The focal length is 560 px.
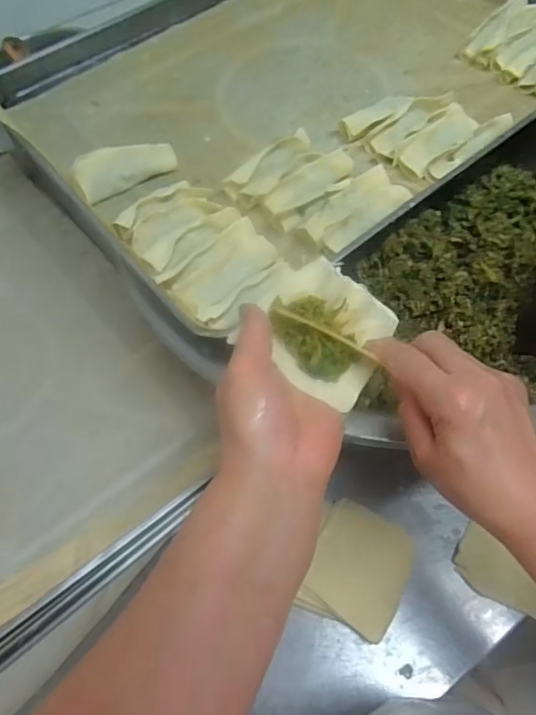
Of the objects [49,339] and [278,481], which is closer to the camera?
[278,481]

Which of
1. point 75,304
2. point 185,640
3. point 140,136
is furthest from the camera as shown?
point 75,304

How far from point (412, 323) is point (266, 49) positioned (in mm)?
372

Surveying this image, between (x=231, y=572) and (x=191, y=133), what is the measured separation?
1.543 feet

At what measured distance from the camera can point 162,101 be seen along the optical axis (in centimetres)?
61.9

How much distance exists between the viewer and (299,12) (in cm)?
68.7

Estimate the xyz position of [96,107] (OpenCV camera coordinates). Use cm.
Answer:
(-18.3, -26.6, 60.8)

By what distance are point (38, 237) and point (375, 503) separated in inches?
20.56

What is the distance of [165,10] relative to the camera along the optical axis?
2.242ft

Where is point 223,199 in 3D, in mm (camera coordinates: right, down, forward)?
(-44, -155, 556)

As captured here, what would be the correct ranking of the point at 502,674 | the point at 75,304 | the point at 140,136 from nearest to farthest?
the point at 140,136 < the point at 75,304 < the point at 502,674

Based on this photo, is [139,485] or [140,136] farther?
[140,136]

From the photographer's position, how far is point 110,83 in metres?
0.626

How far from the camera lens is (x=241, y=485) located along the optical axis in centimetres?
30.7

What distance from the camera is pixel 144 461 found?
0.538 meters

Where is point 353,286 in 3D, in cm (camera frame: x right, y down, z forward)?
(5.9, -4.9, 38.3)

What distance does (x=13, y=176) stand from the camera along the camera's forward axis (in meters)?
0.793

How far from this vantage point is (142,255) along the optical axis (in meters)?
0.494

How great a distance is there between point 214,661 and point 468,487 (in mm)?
163

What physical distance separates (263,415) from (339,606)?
0.872ft

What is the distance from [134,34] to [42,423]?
1.521ft

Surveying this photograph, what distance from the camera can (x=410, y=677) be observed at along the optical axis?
480 mm

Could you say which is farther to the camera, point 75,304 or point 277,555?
point 75,304
